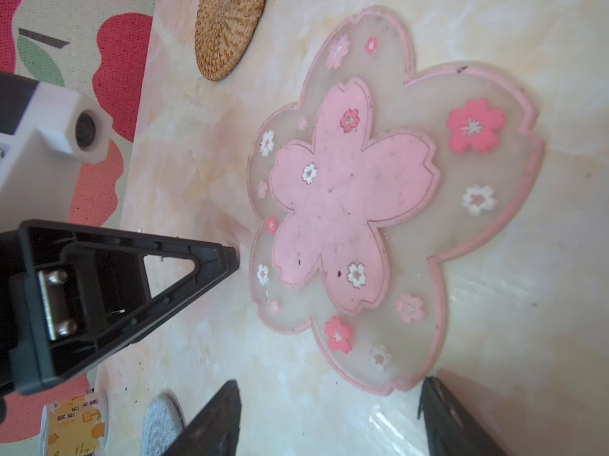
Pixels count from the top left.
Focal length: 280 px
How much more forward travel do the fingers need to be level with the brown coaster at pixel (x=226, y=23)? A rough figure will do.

0.20 meters

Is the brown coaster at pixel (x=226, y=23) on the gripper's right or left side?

left

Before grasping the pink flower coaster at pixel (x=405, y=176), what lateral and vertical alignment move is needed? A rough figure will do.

0.03 meters to the right / 0.06 meters up

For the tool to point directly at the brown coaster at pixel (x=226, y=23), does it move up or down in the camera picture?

up

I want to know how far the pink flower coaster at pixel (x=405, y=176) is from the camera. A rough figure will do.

0.11 meters

